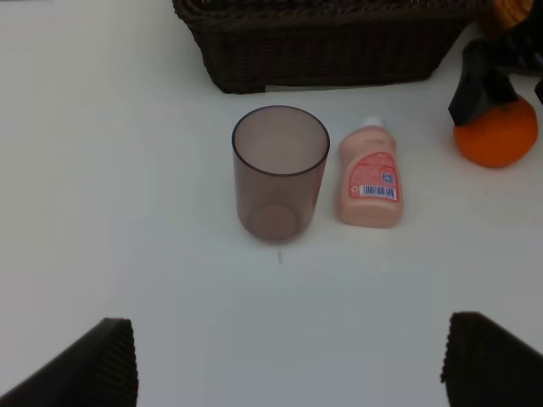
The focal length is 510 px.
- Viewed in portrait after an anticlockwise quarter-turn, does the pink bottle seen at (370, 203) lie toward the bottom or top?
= top
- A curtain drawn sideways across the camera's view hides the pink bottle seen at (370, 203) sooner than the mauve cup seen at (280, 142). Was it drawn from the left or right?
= right
